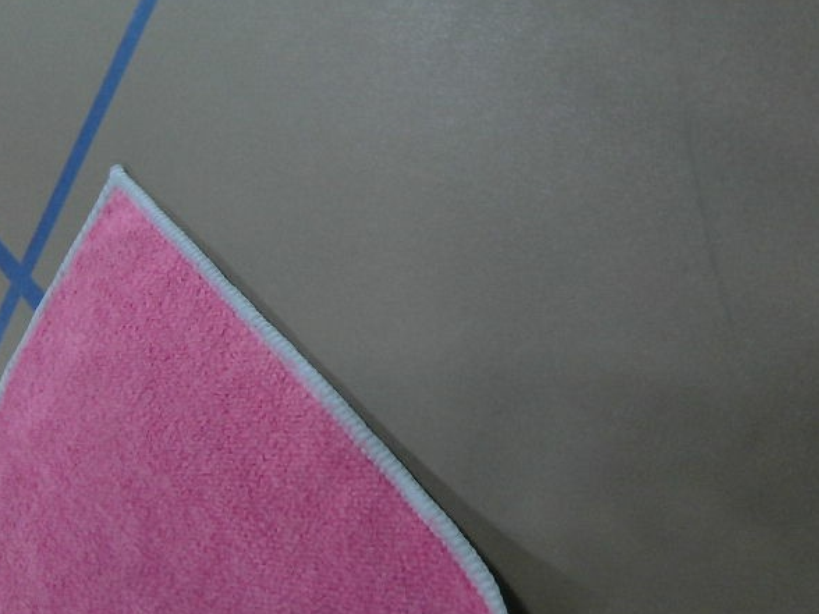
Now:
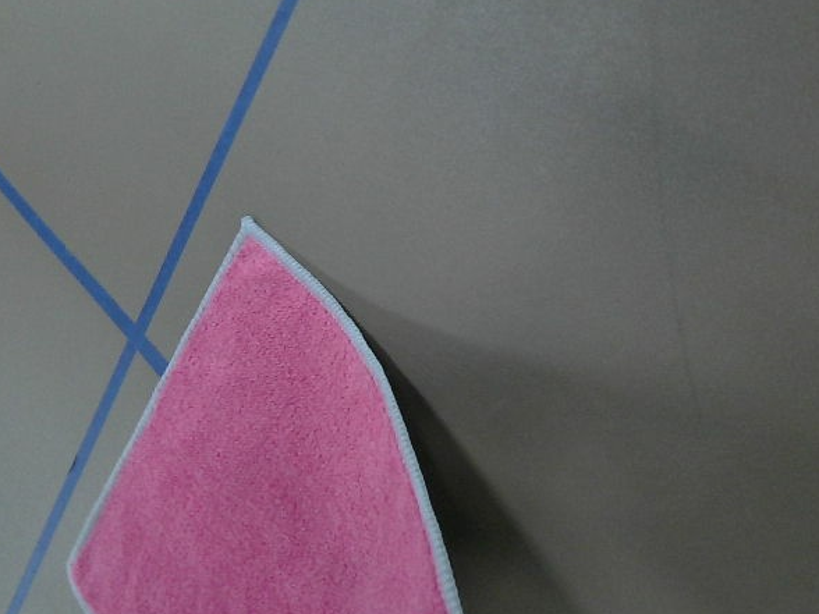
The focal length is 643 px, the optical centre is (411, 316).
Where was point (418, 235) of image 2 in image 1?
[358, 125]
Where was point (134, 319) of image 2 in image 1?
[19, 259]
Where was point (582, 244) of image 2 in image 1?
[565, 115]
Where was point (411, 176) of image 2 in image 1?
[350, 52]
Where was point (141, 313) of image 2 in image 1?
[26, 254]
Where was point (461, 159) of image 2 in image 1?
[412, 25]
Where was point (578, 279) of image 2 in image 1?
[559, 160]
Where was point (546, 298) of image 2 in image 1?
[518, 189]
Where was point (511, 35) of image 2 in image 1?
out of view
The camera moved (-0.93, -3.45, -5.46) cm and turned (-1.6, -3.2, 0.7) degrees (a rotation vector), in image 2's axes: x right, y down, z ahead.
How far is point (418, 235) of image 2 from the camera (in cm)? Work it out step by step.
In image 1: (358, 125)
Lens distortion: small
Corrected for the turn = (358, 125) rotated by (1.6, 3.2, -0.7) degrees = (391, 106)
Disparity in y = 106 − 235 = -129 px
Pixels from centre = 106 − 316 = -210 px
Depth = (focal length × move down − pixels from centre × move ahead) ÷ disparity = (643 × (-3.45) − (-210) × (-5.46)) ÷ (-129) = (-2218.35 − 1146.6) ÷ (-129) = -3364.95 ÷ (-129) = 26.1 cm
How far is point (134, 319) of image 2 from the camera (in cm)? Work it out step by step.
In image 1: (19, 259)
Lens distortion: small
Corrected for the turn = (19, 259) rotated by (1.6, 3.2, -0.7) degrees = (65, 247)
Disparity in y = 247 − 319 = -72 px
Pixels from centre = 247 − 316 = -69 px
Depth = (focal length × move down − pixels from centre × move ahead) ÷ disparity = (643 × (-3.45) − (-69) × (-5.46)) ÷ (-72) = (-2218.35 − 376.74) ÷ (-72) = -2595.09 ÷ (-72) = 36.0 cm
